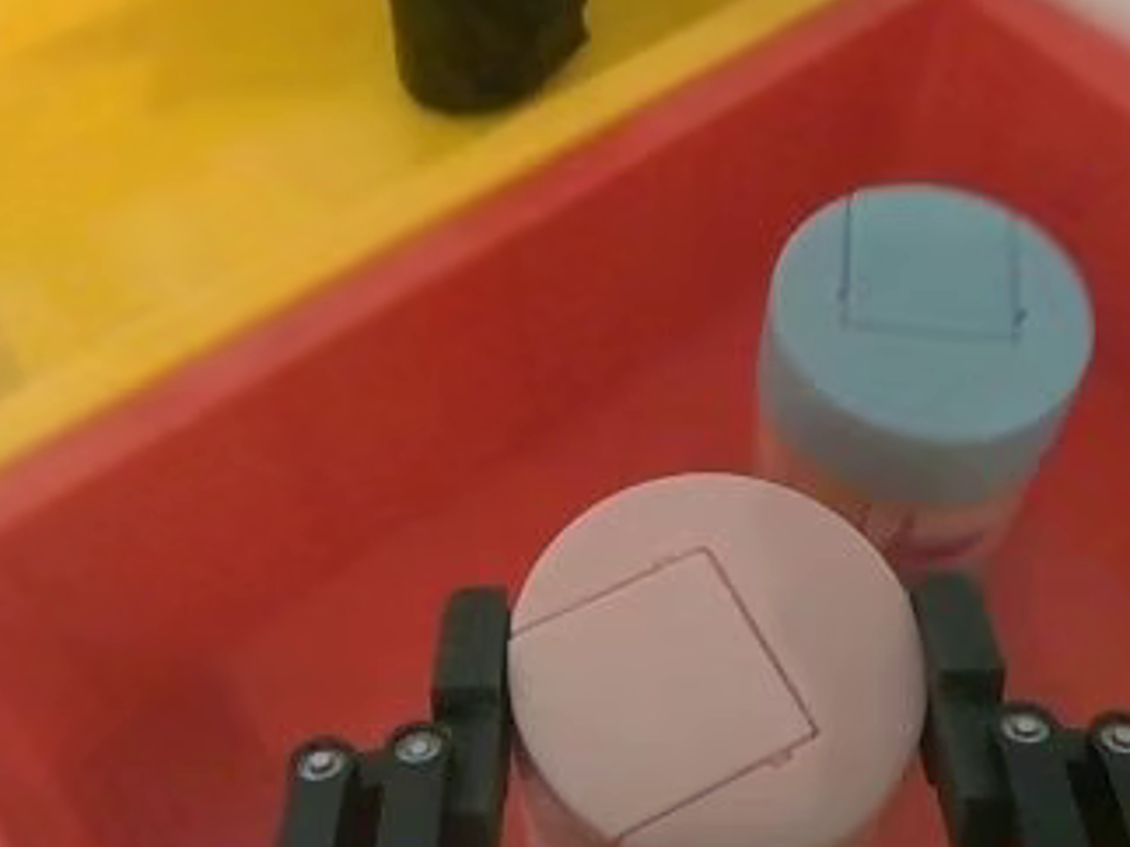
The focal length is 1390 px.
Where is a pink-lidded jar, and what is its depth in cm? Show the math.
Pixel: (687, 810)
Edge pixels: (514, 706), (922, 665)
Apparent size = sqrt((922 - 514)**2 + (706 - 665)**2) = 410 px
Real size ~ 4.7 cm
Depth = focal length * real size / apparent size = 1390 * 4.7 / 410 = 15.9 cm
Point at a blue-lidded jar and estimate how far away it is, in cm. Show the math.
Pixel: (932, 313)
Edge pixels: (844, 492), (990, 201)
Apparent size = sqrt((990 - 844)**2 + (492 - 201)**2) = 326 px
Real size ~ 5.3 cm
Depth = focal length * real size / apparent size = 1390 * 5.3 / 326 = 22.6 cm
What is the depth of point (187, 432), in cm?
21.5
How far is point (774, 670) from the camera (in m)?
0.160
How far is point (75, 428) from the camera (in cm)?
21.1
